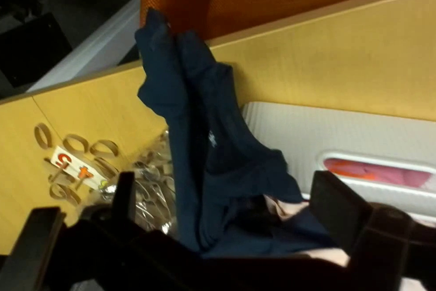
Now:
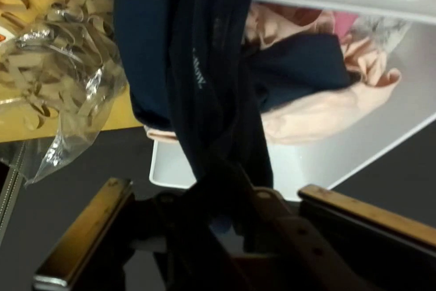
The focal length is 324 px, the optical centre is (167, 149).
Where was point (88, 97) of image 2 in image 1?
hidden
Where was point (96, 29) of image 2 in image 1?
[168, 188]
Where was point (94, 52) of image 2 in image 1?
[165, 208]
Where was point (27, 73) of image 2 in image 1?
hidden
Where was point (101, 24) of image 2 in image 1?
[173, 184]
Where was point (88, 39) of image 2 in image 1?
[160, 196]
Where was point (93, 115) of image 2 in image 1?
hidden
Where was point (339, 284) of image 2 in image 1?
on the gripper
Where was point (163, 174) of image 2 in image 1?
out of view
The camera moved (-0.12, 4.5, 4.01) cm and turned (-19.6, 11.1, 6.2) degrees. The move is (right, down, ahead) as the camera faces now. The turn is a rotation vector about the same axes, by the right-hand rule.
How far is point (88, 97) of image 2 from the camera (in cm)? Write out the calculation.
Match in image 1: hidden, so can't triangulate
Estimated depth ≈ 37.2 cm
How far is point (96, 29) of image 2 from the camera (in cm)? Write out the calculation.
Match in image 1: (168, 188)
Lens distortion: small
With the camera's turn undone = (168, 188) rotated by (19.6, -11.1, -6.2) degrees = (102, 79)
Parallax in y = 79 − 29 = 50 px
Pixels from centre = 79 − 149 = -70 px
Depth = (focal length × move down − pixels from centre × move ahead) / parallax = (324 × 4.5 − (-70) × 4.01) / 50 = (1458 − (-280.7)) / 50 = 1738.7 / 50 = 34.8 cm
